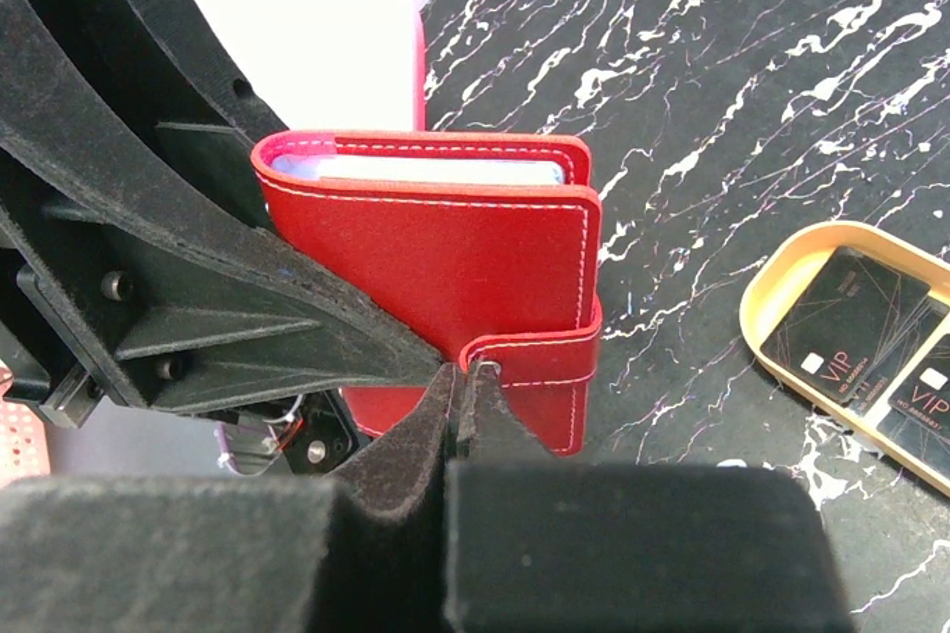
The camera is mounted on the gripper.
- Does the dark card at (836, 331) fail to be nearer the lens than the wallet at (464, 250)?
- yes
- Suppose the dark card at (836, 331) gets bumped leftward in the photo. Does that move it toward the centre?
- yes
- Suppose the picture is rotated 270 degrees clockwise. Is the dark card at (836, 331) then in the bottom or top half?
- top
